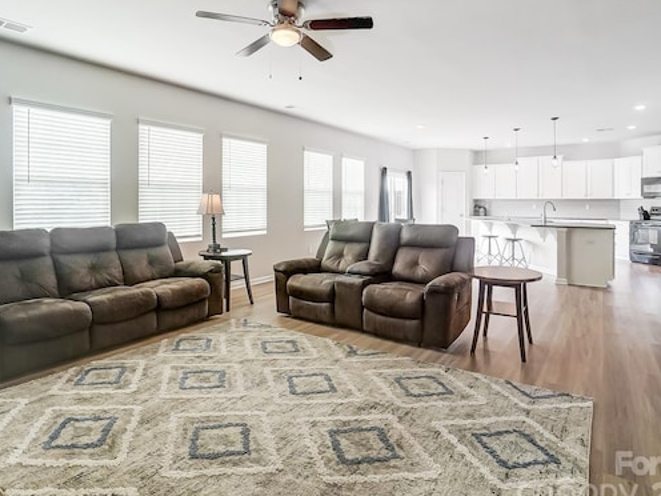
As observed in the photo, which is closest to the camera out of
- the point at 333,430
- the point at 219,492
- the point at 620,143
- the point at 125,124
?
the point at 219,492

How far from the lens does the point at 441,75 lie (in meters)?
4.84

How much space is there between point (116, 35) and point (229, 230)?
9.44 ft

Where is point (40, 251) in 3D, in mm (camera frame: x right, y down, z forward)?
(-2587, 30, 3759)

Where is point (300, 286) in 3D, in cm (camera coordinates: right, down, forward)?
(-32, 40, 450)

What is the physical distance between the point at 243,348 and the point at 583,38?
4053mm

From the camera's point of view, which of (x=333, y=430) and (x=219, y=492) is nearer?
(x=219, y=492)

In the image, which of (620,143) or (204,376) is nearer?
(204,376)

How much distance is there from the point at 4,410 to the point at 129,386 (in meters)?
0.69

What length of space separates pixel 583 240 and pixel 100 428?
264 inches

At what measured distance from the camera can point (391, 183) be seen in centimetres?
1038

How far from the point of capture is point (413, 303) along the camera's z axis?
370 centimetres

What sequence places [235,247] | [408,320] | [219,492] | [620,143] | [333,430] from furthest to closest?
[620,143]
[235,247]
[408,320]
[333,430]
[219,492]

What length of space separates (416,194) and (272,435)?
32.0ft

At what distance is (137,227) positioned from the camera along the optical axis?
455cm

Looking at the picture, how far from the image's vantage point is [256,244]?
21.2 feet

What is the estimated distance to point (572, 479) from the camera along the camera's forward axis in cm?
193

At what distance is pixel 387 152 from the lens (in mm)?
10030

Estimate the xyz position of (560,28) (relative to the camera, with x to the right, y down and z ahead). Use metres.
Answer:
(1.94, -1.85, 3.58)

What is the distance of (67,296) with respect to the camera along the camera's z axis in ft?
12.4

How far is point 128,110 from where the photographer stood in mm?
4790

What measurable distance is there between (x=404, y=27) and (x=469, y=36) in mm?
633

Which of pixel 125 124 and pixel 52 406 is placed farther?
pixel 125 124
